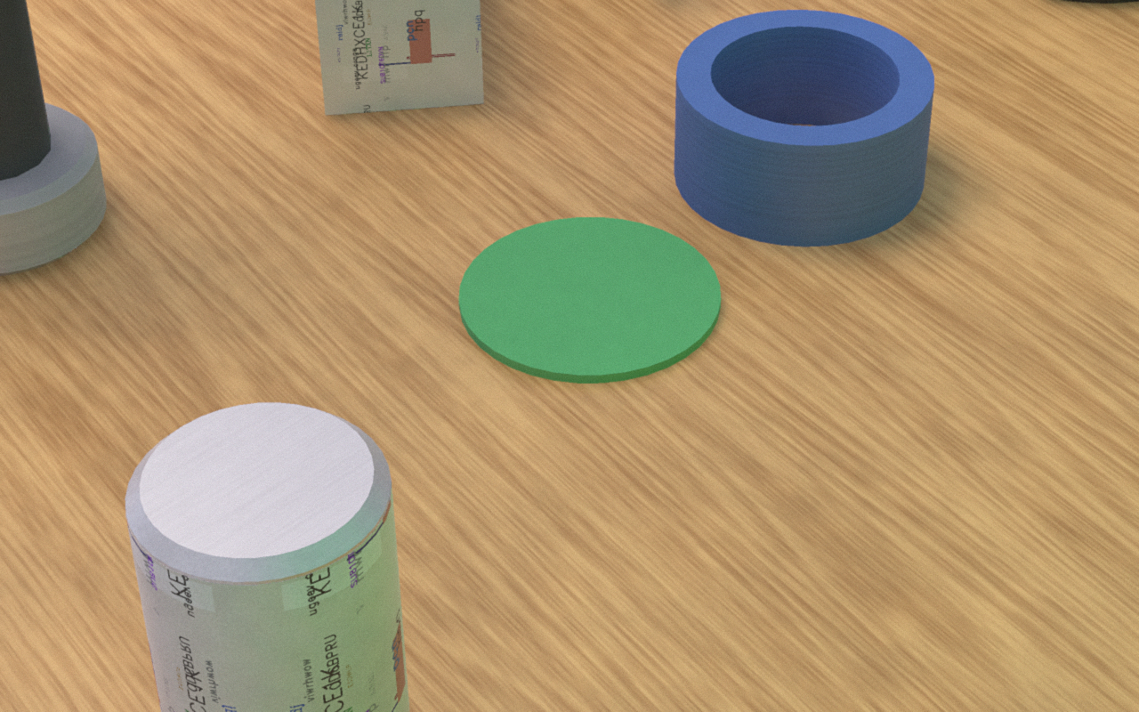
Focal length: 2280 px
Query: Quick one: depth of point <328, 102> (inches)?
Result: 38.6
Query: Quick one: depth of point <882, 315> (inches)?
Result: 34.3
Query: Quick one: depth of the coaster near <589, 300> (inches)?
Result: 34.4
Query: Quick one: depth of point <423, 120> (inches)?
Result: 38.6
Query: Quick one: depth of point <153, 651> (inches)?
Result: 22.9
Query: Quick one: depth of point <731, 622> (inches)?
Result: 29.3
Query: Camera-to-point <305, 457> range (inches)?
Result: 22.5
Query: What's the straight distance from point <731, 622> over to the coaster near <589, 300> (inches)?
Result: 6.9
